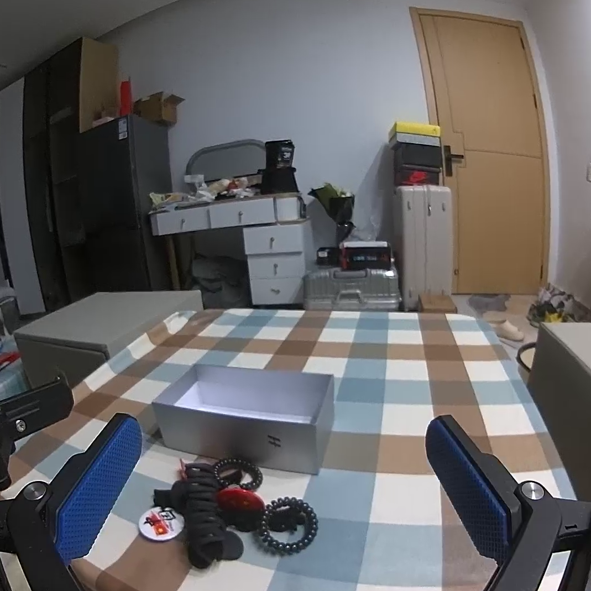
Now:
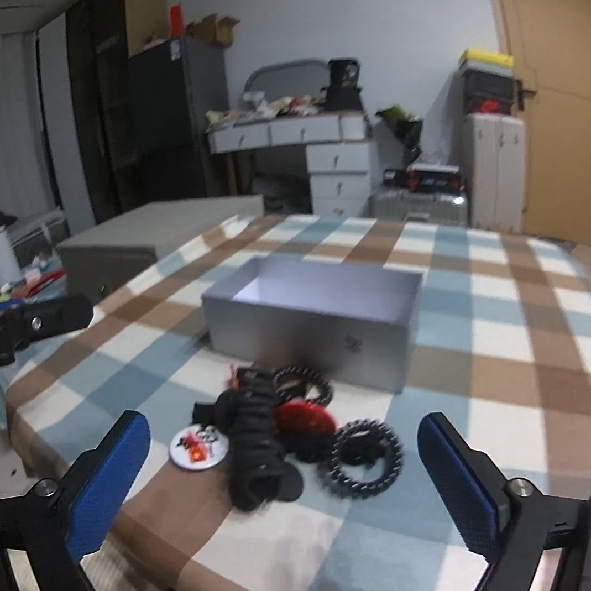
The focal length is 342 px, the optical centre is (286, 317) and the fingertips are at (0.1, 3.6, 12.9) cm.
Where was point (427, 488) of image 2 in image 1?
[339, 543]
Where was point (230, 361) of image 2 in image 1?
[179, 455]
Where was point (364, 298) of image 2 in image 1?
[283, 401]
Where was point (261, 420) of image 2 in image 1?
[206, 502]
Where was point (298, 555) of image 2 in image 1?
out of view
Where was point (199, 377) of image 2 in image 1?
[155, 468]
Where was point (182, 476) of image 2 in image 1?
[151, 546]
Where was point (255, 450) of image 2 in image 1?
[203, 524]
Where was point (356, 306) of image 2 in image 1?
[277, 409]
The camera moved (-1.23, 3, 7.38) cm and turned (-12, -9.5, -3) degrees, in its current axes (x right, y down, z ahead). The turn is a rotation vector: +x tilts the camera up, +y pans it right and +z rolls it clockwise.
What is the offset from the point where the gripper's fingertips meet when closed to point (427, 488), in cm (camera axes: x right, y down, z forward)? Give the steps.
Same point in image 1: (339, 543)
Lens distortion: too large to triangulate
Estimated depth ≈ 17.8 cm
Right of the camera ≈ 8.7 cm
Down from the camera ≈ 10.5 cm
Offset = (right, down, depth) - fingertips = (8.7, 10.5, 17.8) - (0.1, 3.6, 12.9) = (8.6, 6.9, 4.9) cm
Is that point where the fingertips would close? no
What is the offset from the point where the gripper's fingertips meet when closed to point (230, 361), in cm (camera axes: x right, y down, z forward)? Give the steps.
Same point in image 1: (179, 455)
Lens distortion: too large to triangulate
Estimated depth ≈ 31.5 cm
Right of the camera = (x - centre x) × depth / focal length = (230 - 286) × 31.5 / 342 = -5.2 cm
Down from the camera = (y - centre y) × depth / focal length = (361 - 317) × 31.5 / 342 = 4.1 cm
Offset = (right, down, depth) - fingertips = (-5.2, 4.1, 31.5) - (0.1, 3.6, 12.9) = (-5.3, 0.5, 18.6) cm
Is that point where the fingertips would close? no
